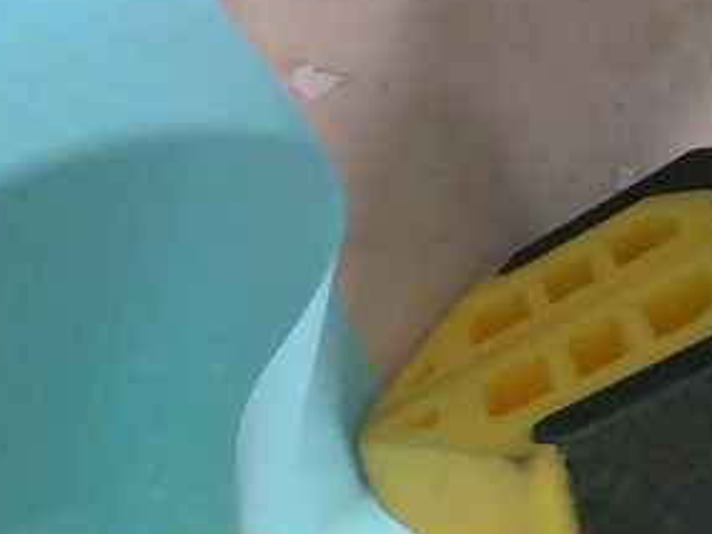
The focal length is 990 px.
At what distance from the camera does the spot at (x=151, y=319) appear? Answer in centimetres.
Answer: 12.9 cm.
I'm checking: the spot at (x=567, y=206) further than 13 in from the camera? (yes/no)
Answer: No.
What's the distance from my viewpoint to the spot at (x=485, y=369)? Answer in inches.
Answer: That's 5.7 in.
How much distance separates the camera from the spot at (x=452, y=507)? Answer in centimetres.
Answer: That's 14.0 cm.
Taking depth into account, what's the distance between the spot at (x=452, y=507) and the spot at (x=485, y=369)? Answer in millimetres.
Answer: I'd say 20 mm.
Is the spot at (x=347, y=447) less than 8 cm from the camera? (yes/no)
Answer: No.
